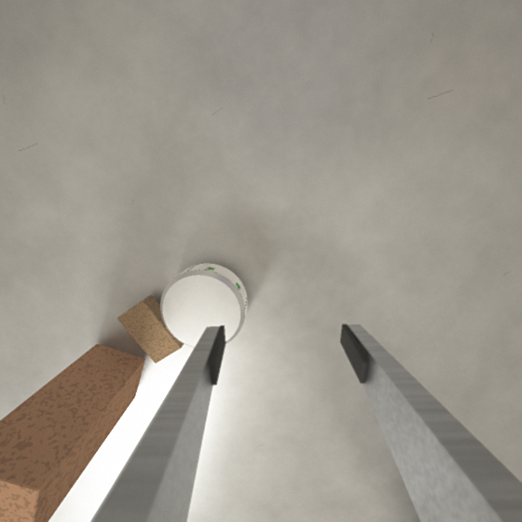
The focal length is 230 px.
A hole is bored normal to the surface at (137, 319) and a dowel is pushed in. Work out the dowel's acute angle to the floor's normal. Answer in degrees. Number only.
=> 0
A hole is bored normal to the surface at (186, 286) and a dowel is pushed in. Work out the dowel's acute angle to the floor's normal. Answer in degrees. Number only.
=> 0
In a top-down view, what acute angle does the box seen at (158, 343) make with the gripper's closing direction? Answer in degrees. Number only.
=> 57
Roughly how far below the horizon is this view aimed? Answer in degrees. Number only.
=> 77
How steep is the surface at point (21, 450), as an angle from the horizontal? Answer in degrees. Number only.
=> 90
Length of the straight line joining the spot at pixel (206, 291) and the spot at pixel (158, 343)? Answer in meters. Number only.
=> 0.092
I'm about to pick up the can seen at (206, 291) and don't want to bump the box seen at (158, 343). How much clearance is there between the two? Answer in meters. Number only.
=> 0.010
